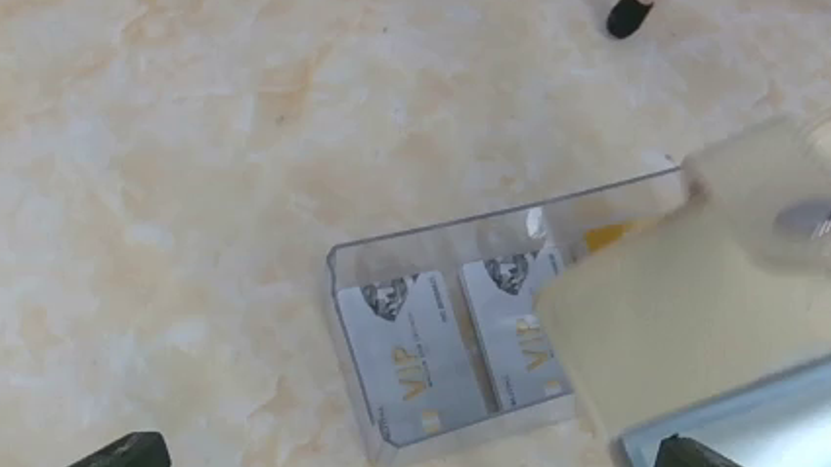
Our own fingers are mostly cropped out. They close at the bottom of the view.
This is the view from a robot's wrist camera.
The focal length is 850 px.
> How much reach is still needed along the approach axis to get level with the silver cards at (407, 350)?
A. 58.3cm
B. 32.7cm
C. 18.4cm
C
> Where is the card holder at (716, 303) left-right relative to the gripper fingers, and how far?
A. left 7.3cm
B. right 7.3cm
B
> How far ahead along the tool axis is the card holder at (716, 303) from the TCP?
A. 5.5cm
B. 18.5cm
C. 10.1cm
A
